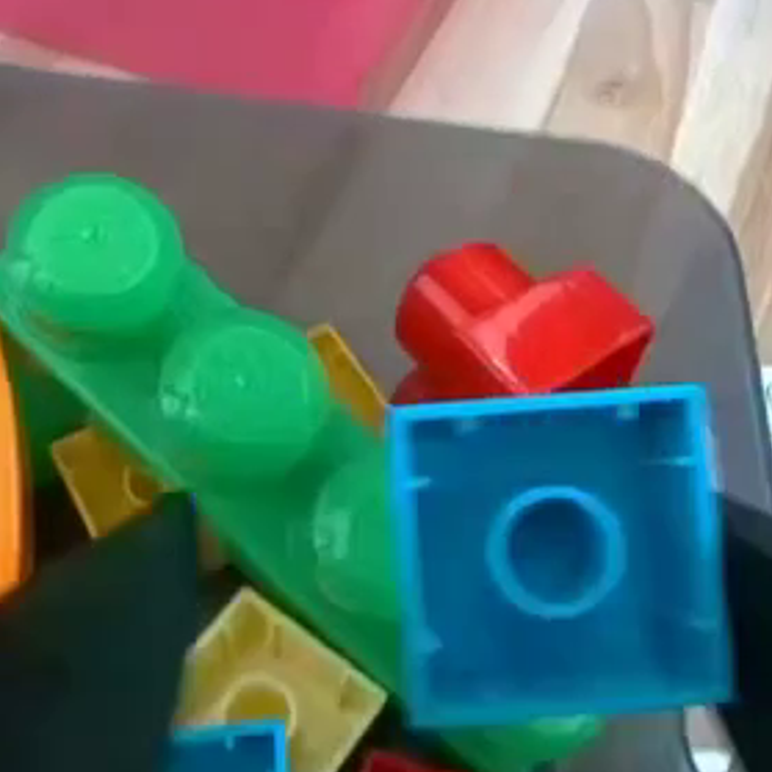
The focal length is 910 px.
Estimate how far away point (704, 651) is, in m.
0.096
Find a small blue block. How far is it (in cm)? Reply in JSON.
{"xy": [554, 499], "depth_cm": 9.7}
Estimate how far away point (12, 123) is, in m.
0.266
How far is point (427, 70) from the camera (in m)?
0.298
